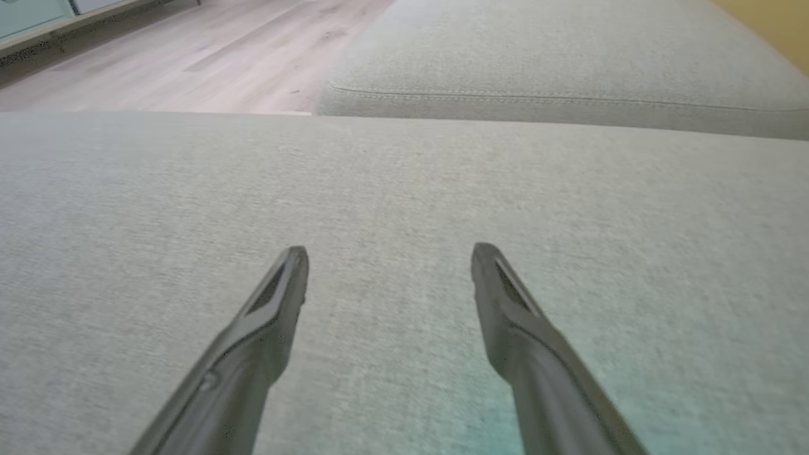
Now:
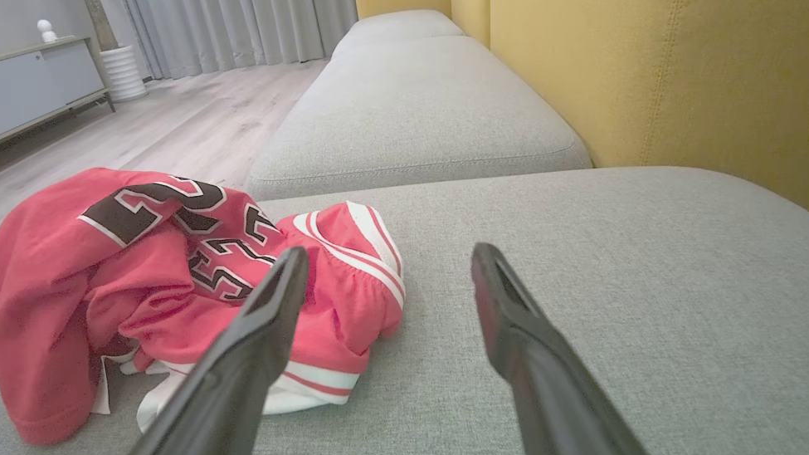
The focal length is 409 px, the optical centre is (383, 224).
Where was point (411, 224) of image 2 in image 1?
[608, 199]
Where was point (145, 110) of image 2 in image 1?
[230, 7]
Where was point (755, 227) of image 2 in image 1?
out of view
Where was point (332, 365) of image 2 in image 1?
out of view
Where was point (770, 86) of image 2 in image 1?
out of view
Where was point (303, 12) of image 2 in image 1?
out of view
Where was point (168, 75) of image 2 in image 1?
out of view
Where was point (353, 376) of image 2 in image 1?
out of view
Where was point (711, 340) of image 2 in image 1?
out of view
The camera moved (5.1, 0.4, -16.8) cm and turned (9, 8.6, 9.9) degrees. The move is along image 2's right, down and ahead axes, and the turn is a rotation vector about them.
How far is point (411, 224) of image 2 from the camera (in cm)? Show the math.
Same point in image 1: (608, 199)
Lens distortion: small
Without the rotation = (608, 199) rotated by (-9, -8.6, -9.9) degrees = (531, 232)
Disparity in x = 531 - 411 = 120 px
Pixels from centre = 531 - 383 = 148 px
Depth = (focal length * move right - pixels from centre * move ahead) / disparity = (409 * 5.1 - 148 * (-16.8)) / 120 = (2085.9 - (-2486.4)) / 120 = 4572.3 / 120 = 38.1 cm
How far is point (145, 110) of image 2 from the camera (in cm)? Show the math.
Same point in image 1: (230, 7)
Lens distortion: small
Without the rotation = (230, 7) rotated by (-9, -8.6, -9.9) degrees = (137, 105)
Disparity in x = 137 - 145 = -8 px, too small to triangulate
Depth ~ 271.0 cm
